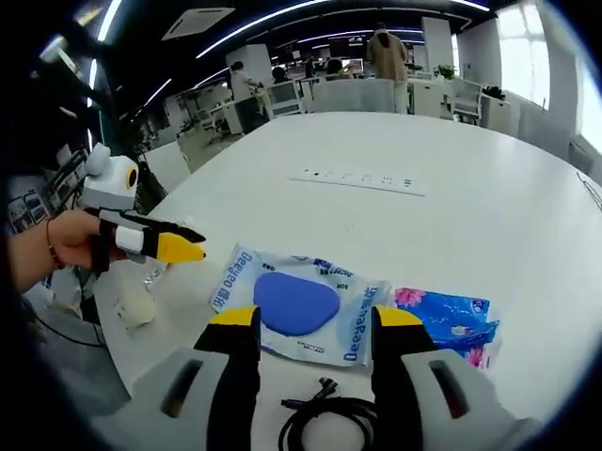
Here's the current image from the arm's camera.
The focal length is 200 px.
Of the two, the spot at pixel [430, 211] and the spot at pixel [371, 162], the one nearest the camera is the spot at pixel [430, 211].
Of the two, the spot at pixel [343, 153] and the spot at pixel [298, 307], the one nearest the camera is the spot at pixel [298, 307].
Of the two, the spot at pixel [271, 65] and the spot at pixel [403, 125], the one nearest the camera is the spot at pixel [403, 125].
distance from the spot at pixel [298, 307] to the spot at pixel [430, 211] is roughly 25.6 cm
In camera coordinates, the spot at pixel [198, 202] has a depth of 46.5 cm.
